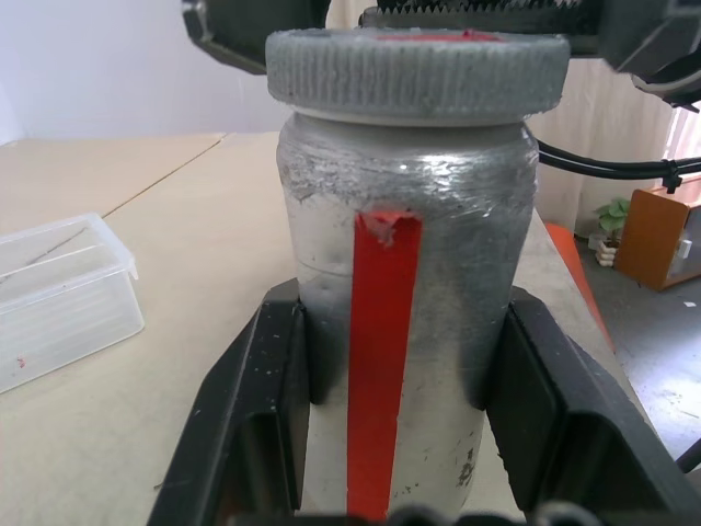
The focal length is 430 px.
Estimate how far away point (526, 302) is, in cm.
7.8
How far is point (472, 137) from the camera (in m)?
0.060
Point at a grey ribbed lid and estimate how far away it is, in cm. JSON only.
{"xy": [412, 77], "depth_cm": 5.5}
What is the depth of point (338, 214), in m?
0.064
